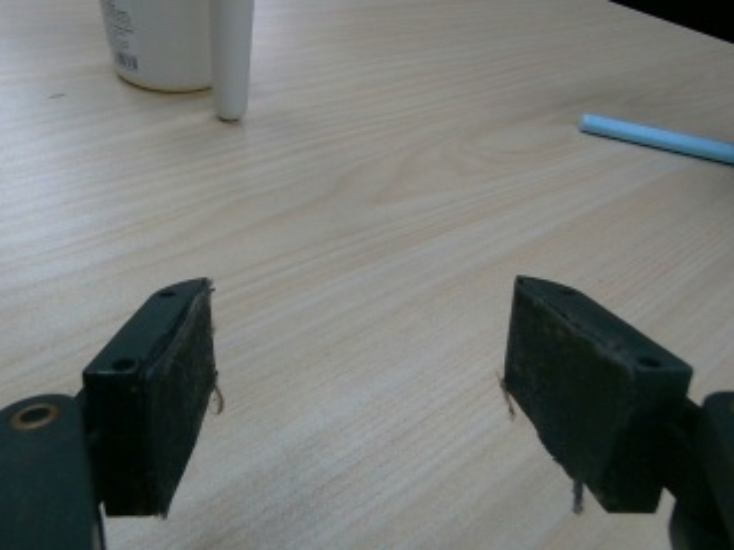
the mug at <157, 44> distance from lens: 250 mm
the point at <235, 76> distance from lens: 240 mm
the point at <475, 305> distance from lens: 193 mm
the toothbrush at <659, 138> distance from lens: 322 mm
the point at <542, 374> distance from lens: 91 mm
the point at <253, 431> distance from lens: 138 mm
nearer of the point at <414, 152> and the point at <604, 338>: The point at <604, 338>
